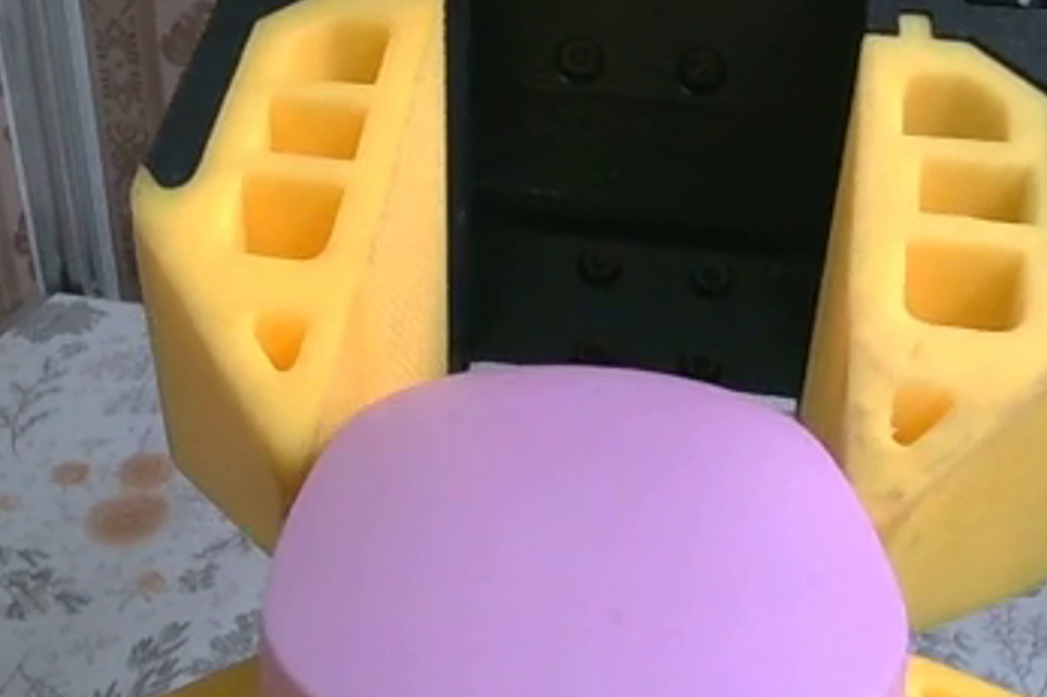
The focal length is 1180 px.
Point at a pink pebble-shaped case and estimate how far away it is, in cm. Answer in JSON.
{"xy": [589, 647], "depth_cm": 6.1}
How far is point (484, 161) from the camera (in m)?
0.164
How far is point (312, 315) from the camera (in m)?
0.104
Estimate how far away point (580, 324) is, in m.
0.173
